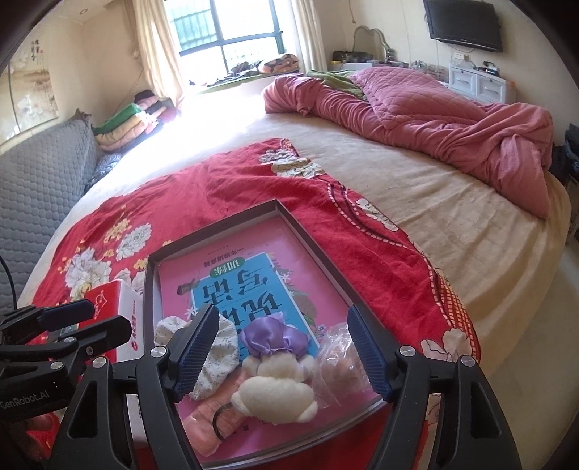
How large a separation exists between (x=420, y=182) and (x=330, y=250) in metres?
0.260

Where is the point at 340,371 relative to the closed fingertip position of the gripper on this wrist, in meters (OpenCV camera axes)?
(0.039, 0.053, 0.012)

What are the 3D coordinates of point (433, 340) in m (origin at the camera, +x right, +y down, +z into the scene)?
(0.145, 0.091, 0.169)

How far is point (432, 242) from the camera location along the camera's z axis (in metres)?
0.264

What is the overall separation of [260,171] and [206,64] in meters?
3.341

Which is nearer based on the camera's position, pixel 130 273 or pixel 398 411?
pixel 398 411

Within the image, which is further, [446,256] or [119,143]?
[119,143]

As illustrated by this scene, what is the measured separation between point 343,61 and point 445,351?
3.318 metres

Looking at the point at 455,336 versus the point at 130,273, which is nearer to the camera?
the point at 455,336

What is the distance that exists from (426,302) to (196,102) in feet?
9.483

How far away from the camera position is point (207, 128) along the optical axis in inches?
40.80

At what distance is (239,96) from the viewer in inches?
90.86

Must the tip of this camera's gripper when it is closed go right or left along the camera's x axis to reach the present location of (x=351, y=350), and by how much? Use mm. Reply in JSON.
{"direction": "right", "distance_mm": 48}

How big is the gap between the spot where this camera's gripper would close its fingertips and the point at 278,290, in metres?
0.130

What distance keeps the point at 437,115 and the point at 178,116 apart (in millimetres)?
2512

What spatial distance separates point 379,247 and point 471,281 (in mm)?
138

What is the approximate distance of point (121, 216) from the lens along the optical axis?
49.5 centimetres

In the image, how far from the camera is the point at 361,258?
26.5 centimetres

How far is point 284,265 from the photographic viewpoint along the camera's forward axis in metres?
0.284

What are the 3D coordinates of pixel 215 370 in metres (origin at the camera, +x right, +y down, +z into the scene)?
(-0.062, 0.109, 0.171)

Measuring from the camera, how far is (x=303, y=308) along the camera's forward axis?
23.6 cm

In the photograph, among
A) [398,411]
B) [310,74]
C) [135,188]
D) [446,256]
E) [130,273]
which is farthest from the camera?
[310,74]

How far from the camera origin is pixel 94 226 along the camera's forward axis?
50.1 centimetres

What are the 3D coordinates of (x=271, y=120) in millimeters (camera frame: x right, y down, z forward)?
(-63, -567, 880)

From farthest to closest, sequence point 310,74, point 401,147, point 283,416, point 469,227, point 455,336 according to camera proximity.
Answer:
1. point 310,74
2. point 401,147
3. point 469,227
4. point 455,336
5. point 283,416

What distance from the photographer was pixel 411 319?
0.645ft

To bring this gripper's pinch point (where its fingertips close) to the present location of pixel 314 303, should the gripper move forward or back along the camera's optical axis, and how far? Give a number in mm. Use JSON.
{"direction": "forward", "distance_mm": 108}
